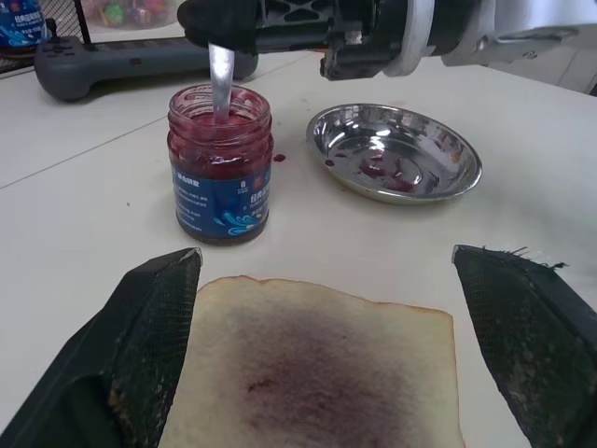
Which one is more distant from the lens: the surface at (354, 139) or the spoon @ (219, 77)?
the surface at (354, 139)
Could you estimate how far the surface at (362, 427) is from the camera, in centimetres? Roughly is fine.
15 cm
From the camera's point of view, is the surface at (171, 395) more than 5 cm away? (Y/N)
Y
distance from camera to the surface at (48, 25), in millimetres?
396 mm
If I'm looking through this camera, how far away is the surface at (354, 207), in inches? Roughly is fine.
11 in
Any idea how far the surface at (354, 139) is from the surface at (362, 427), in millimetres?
248 mm
